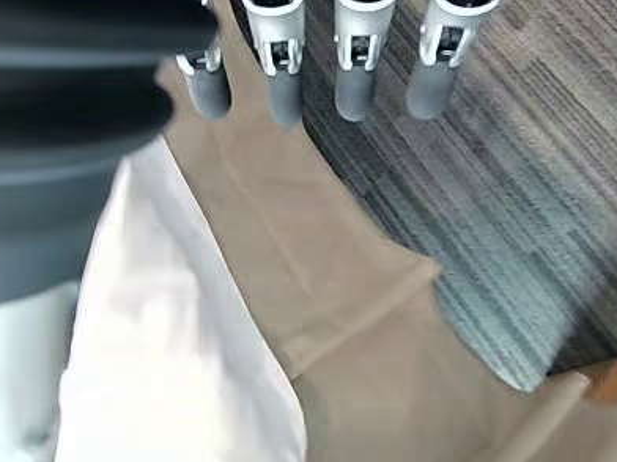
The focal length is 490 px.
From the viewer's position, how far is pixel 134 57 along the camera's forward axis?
0.06 meters

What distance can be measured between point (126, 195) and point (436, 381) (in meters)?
0.36

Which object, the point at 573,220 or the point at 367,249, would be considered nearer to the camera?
the point at 367,249

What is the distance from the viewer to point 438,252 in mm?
845

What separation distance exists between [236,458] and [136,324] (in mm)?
139

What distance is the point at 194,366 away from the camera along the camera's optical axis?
1.422 feet

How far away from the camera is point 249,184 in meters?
0.52

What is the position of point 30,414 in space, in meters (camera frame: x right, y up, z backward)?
(-0.047, -0.031, -0.083)

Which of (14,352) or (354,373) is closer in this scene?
(14,352)

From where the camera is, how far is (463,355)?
56.5 cm

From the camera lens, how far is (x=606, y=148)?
2.141 feet

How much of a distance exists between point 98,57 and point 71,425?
45.8 centimetres

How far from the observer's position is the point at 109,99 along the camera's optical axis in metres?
0.06

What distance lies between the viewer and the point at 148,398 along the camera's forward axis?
0.42m

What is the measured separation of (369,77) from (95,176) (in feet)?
0.36

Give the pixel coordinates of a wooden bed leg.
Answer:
[608,382]

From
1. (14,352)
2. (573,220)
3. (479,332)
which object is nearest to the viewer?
(14,352)

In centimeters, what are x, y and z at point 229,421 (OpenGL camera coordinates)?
(-6.7, -16.0, -42.8)
